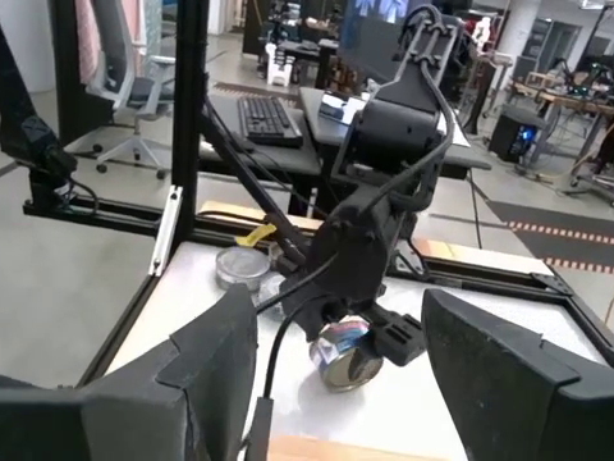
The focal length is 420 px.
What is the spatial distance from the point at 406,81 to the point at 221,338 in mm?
350

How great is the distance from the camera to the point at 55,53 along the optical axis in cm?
269.5

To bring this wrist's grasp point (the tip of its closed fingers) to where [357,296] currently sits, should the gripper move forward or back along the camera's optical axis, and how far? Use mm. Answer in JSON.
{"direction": "forward", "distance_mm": 211}

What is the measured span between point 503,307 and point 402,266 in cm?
19.6

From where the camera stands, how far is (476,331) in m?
0.077

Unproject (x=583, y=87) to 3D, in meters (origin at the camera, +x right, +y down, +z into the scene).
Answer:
(3.122, -1.608, 4.638)

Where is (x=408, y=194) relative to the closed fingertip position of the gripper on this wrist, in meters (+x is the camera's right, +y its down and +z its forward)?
(0.073, -0.049, 0.229)

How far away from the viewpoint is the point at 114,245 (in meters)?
2.085

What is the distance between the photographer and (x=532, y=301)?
2.601 feet

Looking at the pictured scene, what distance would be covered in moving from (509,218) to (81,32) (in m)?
3.582

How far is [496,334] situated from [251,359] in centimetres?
5.4

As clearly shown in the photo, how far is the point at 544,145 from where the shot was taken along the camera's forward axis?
4.961 meters

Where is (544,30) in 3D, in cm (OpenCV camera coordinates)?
(293.0, -247.4, 508.2)

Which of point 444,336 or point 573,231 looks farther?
point 573,231

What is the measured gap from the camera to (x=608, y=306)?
255.5 cm

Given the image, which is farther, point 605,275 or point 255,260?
point 605,275

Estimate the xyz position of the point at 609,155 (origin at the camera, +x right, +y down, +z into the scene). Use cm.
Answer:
(347.7, -86.0, 472.6)

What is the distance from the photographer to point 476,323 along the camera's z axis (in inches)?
3.18

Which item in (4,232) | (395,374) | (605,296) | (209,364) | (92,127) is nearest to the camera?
(209,364)

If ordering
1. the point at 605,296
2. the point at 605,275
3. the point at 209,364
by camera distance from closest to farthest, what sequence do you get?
the point at 209,364
the point at 605,296
the point at 605,275

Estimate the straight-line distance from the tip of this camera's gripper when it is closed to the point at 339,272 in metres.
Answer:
0.210

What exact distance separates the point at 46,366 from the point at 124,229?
3.237ft

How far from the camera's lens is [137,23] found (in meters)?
2.789

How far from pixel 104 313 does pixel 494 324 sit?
183.8cm

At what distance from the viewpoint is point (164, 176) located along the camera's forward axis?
2.929m

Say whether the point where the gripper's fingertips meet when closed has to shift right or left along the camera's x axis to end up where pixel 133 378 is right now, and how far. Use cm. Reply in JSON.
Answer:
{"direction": "left", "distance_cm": 3.6}

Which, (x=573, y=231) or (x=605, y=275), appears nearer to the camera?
(x=605, y=275)
